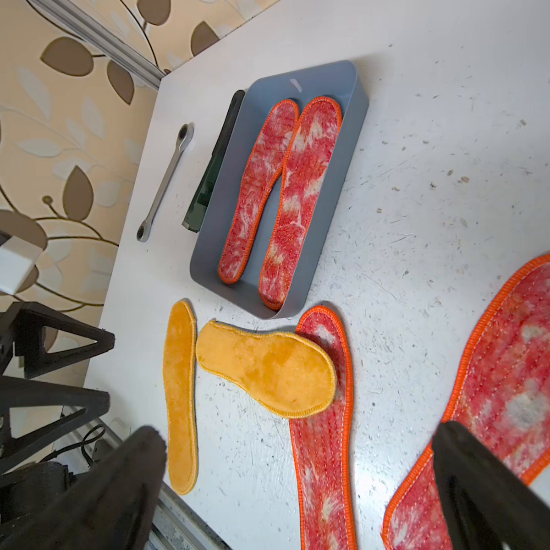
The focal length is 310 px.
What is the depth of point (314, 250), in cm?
32.7
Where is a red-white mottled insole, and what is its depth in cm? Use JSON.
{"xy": [310, 150], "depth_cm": 36.1}
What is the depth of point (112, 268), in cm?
74.2
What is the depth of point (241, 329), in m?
0.391
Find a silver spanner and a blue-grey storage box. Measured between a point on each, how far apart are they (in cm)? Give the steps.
Silver spanner: pixel (185, 132), depth ≈ 57.4 cm
Blue-grey storage box: pixel (332, 79), depth ≈ 35.1 cm
Difference across the image ≈ 24.7 cm
Depth difference = 57.4 - 35.1 = 22.3 cm
Straight-line distance = √(difference across the image² + depth difference²) = √(24.7² + 22.3²) = 33.3 cm
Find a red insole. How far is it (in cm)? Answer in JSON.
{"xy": [262, 173], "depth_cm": 41.1}
